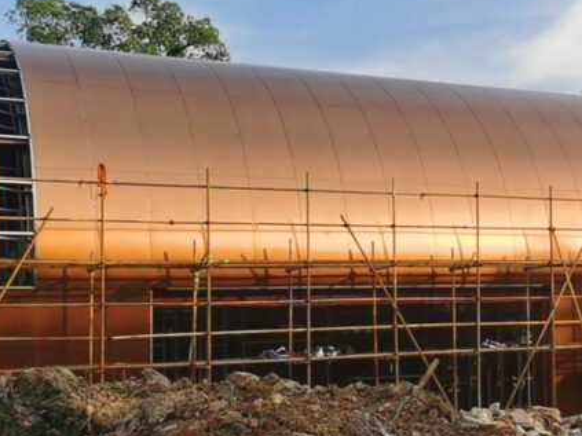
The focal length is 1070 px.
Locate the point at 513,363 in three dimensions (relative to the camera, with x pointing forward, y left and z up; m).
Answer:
(16.22, -3.41, -2.25)

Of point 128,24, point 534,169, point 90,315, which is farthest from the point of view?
point 128,24

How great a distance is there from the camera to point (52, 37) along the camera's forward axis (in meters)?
33.0

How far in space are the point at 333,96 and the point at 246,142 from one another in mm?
2199

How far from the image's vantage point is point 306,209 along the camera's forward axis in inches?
578

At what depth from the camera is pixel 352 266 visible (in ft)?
47.8

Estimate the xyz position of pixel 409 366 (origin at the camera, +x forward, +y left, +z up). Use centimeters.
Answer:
(1571, -174, -219)

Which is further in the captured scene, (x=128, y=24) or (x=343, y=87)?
(x=128, y=24)

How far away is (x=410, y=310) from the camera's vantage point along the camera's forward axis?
15.7 m

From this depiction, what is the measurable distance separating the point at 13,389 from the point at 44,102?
4.37 m

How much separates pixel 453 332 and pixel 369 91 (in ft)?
14.6

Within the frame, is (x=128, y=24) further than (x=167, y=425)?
Yes

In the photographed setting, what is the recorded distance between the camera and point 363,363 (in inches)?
613

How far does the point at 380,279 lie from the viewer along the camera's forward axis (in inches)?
580

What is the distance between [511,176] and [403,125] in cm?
185

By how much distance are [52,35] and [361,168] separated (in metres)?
19.7

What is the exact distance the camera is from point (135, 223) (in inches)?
547

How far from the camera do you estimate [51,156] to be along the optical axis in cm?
1405

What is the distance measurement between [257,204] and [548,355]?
200 inches

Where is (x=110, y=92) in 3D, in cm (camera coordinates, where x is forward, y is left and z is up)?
(1533, 247, 174)

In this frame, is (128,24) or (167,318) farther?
(128,24)

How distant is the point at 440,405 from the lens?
11.3 metres

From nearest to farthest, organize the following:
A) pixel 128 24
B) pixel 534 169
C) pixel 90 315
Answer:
pixel 90 315 → pixel 534 169 → pixel 128 24
